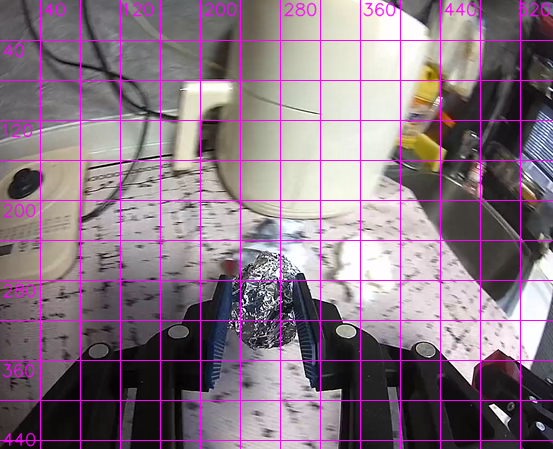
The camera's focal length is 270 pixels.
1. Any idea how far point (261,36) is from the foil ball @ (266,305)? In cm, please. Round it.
21
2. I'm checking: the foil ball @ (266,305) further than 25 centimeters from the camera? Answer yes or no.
no
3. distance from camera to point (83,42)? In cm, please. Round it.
23
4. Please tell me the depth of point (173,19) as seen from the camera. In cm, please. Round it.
27
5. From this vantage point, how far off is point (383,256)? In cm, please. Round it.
28
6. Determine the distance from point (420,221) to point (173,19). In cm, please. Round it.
47
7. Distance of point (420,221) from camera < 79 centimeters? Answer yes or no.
yes
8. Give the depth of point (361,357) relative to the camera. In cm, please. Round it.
6
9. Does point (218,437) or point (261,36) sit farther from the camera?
point (261,36)
